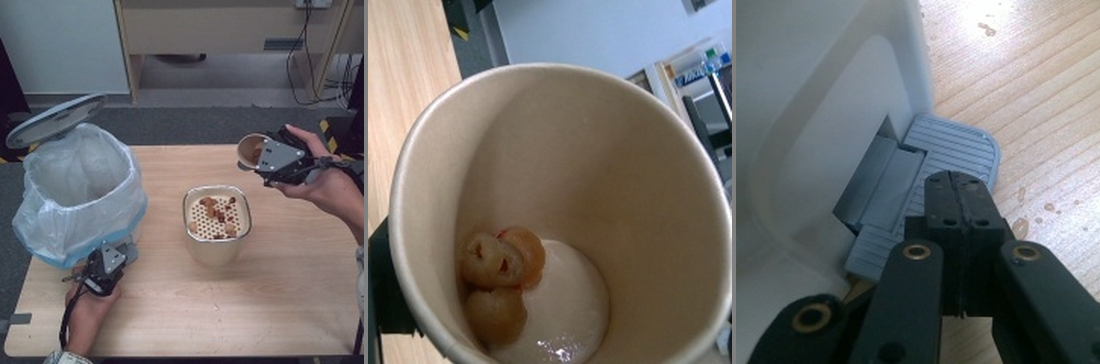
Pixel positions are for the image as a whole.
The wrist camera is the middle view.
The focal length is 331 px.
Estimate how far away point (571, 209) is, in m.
0.142
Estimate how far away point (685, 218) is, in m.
0.083
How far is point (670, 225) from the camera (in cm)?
8.9
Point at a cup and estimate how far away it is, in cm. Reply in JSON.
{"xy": [615, 175], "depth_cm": 11.1}
